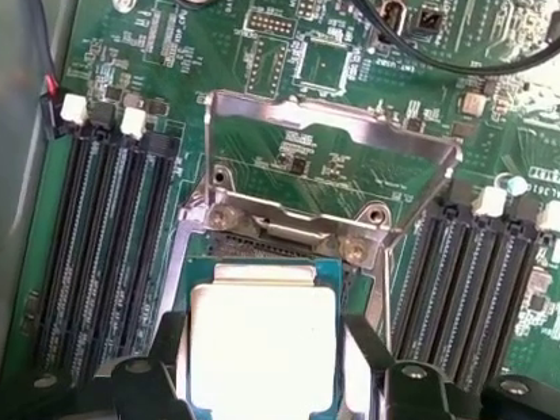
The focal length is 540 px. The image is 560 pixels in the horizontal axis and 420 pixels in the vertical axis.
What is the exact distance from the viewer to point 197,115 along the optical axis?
18.5cm

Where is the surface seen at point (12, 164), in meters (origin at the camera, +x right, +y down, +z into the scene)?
(-0.089, -0.015, 0.168)

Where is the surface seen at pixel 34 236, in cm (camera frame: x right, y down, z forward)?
(-9.0, 1.0, 18.9)

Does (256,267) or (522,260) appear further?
(522,260)

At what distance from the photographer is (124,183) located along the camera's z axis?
18.2 centimetres

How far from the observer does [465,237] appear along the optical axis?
18.6 cm

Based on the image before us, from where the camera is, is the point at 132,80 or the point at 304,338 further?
the point at 132,80

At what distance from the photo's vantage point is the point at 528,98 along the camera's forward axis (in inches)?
7.30

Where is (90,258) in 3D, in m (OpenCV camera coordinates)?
(-0.067, 0.017, 0.184)

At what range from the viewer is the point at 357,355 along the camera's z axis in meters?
0.13

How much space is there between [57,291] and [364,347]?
115 millimetres

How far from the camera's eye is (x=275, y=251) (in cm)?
18.7

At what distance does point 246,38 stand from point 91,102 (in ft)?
0.20

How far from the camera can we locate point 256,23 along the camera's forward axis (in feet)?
0.59

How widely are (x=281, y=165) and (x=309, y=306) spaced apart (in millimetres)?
60

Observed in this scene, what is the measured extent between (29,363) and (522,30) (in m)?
0.21

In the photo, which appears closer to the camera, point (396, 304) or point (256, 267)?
point (256, 267)

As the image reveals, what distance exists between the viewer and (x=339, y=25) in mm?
182

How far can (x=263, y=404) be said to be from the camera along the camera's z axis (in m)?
0.14

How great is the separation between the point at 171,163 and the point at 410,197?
3.27 inches

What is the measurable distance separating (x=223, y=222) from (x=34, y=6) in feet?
0.30
